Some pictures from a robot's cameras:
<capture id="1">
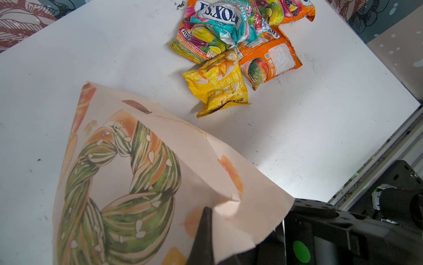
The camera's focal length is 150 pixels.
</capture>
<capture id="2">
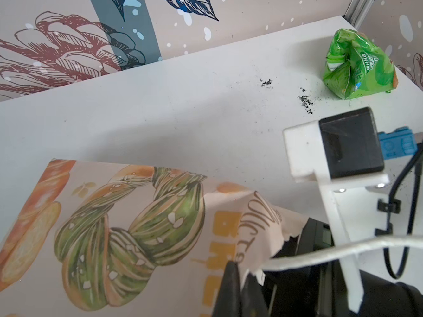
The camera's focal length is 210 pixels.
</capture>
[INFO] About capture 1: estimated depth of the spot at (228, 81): 12 inches.
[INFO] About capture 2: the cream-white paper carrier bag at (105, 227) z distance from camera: 6 inches.
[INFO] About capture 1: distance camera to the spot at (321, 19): 16 inches.
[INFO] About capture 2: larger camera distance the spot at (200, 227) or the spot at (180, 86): The spot at (180, 86).
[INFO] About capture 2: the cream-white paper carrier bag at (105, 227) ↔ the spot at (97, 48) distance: 15 inches.
